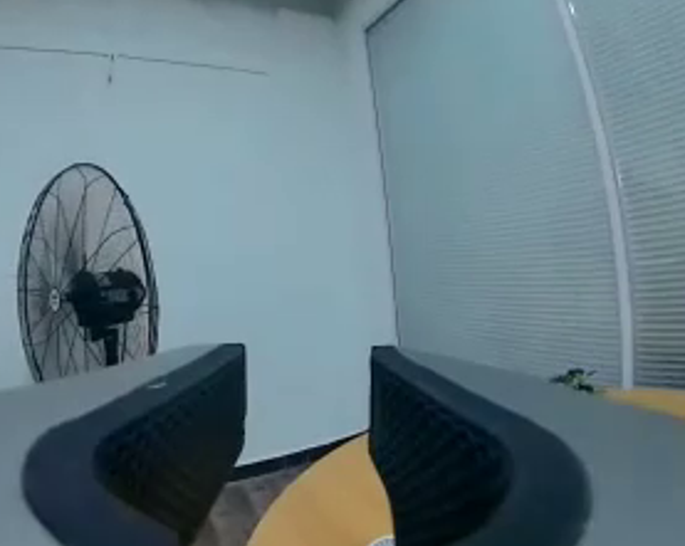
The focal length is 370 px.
Input: Range to the standing fan at pixel 87,295? Measure in centimeters. Round it. Answer in JSON.
Output: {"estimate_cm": 98}
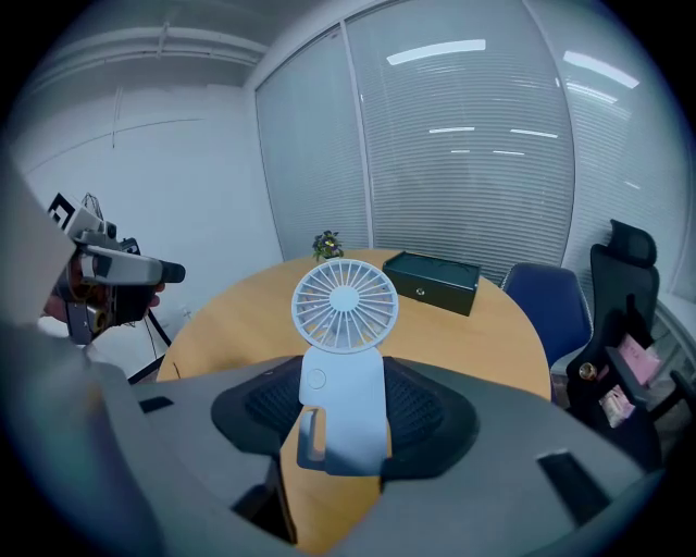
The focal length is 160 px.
Input: Range to the spot at pixel 451,185? Measure in centimeters. Round it. Answer in JSON.
Output: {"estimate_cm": 66}
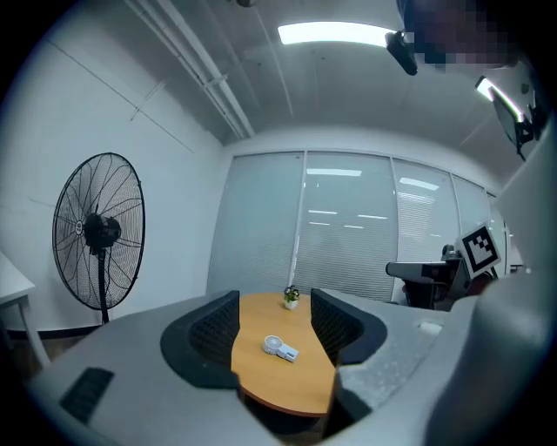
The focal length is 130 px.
Input: Range to the spot at pixel 297,323? Measure in centimeters. Round it. Answer in JSON.
Output: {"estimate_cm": 63}
